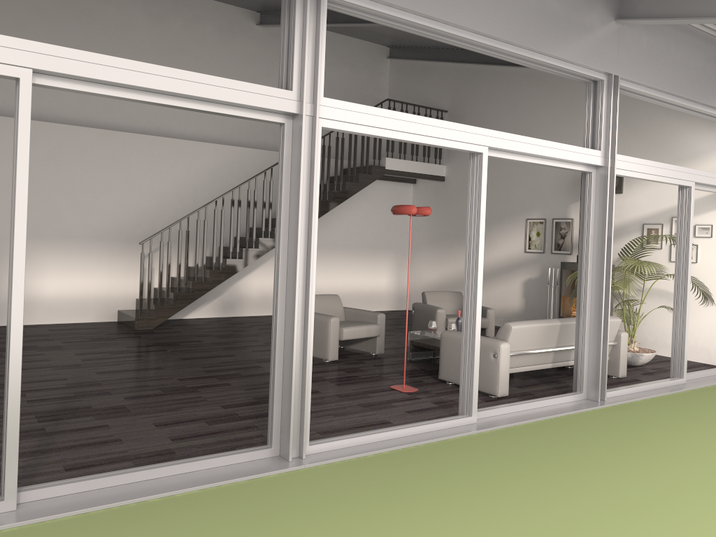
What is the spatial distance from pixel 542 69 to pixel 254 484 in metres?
4.16

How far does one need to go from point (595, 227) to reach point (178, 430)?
4084 millimetres

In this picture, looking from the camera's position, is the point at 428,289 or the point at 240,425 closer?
the point at 240,425

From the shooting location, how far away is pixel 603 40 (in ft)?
18.5

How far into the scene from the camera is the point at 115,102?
10662 millimetres

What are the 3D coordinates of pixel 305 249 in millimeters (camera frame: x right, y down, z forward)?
(-335, 35, 3990)

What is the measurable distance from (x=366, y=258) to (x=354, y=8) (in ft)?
27.8

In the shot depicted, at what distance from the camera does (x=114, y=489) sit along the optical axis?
3.39 m

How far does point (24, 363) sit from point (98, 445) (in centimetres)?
295

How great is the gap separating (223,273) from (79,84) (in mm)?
6660

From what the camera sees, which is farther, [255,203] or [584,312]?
[255,203]

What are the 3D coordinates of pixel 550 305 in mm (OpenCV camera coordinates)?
(3170, 1010, 10198)

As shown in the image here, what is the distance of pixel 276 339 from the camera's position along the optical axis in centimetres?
398

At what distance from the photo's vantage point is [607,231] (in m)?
5.85

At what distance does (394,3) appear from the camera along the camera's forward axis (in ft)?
14.0

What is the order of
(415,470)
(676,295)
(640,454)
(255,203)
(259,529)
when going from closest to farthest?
(259,529), (415,470), (640,454), (676,295), (255,203)

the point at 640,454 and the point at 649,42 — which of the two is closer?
the point at 640,454

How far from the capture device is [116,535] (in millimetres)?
2920

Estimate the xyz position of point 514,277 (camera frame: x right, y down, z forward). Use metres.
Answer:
(2.74, 0.57, 10.85)

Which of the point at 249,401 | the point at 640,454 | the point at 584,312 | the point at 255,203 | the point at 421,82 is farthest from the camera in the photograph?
the point at 421,82

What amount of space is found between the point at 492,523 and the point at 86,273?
8061 millimetres

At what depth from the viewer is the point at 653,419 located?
5.31 meters

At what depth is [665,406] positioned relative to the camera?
19.0ft
